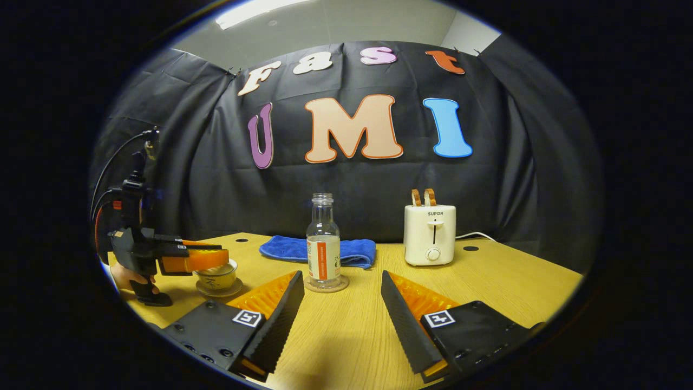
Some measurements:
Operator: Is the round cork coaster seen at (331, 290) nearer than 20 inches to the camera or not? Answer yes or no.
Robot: yes
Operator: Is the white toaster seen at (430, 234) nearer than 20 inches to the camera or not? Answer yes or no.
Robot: yes
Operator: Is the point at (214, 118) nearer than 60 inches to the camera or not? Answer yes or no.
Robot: yes
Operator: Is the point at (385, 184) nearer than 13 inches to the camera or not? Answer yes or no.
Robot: no
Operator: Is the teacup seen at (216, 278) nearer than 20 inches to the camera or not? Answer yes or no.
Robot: yes
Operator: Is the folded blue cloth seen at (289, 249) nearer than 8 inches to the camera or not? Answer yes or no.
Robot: no
